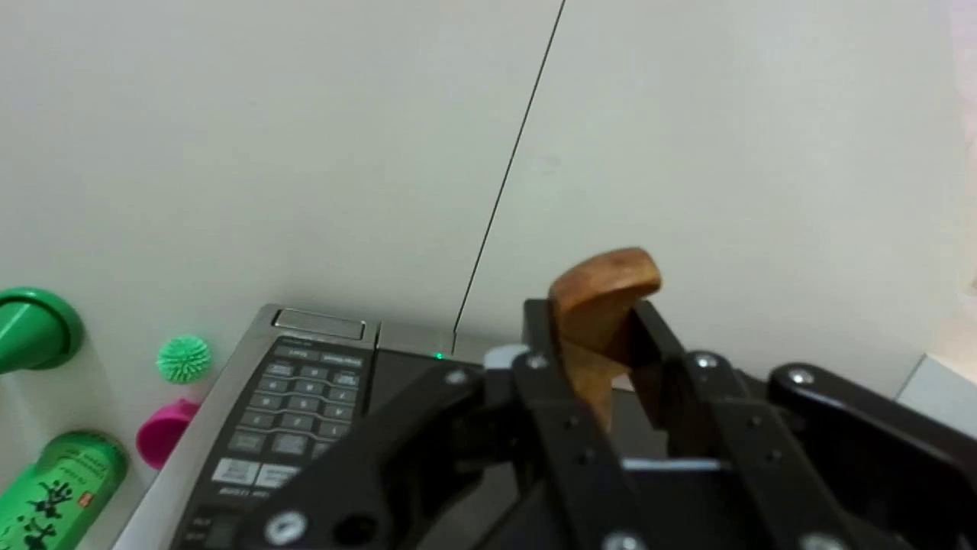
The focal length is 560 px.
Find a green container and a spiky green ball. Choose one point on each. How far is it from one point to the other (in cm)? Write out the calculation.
Green container: pixel (64, 488), depth ≈ 43.3 cm
Spiky green ball: pixel (184, 358), depth ≈ 44.5 cm
Offset across the image ≈ 13.0 cm
Depth offset = 44.5 - 43.3 = 1.2 cm
Total distance = sqrt(offset across the image^2 + depth offset^2) = sqrt(13.0^2 + 1.2^2) = 13.1 cm
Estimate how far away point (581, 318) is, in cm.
14.5
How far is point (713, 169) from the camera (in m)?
0.45
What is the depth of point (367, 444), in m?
0.10
